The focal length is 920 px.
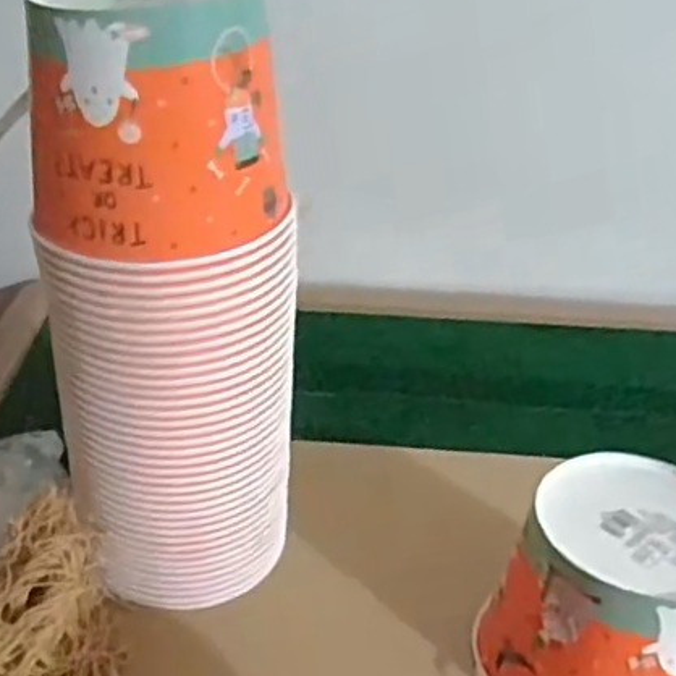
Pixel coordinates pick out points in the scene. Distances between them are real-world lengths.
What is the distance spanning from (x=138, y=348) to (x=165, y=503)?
114 mm

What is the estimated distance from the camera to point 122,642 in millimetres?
613

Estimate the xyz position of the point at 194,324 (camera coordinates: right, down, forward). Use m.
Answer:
(-0.085, -0.008, 0.542)

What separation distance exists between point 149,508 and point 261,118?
261 millimetres

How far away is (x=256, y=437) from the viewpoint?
62.3 centimetres

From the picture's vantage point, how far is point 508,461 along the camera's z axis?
80.1 centimetres

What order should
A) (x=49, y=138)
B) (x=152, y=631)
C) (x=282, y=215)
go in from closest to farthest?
(x=49, y=138) → (x=282, y=215) → (x=152, y=631)

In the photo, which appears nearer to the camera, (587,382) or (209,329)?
(209,329)

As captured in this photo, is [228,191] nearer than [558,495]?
Yes

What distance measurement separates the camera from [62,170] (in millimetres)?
504

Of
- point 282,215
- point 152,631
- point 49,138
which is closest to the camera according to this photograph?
point 49,138

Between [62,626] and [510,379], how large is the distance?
56.8 cm

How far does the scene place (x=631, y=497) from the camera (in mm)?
617

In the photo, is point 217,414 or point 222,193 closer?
point 222,193

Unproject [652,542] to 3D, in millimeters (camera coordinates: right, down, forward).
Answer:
(188, 125, 583)

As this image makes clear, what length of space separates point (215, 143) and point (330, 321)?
1.776ft

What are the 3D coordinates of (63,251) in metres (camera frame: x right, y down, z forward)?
(-0.159, -0.051, 0.523)

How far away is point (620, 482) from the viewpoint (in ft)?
2.056

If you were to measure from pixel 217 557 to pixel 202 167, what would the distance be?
0.272 m

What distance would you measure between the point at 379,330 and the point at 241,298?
481 mm

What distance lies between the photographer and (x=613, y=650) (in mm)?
559

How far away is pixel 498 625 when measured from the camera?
0.626 meters

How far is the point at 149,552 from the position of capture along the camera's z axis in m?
0.614
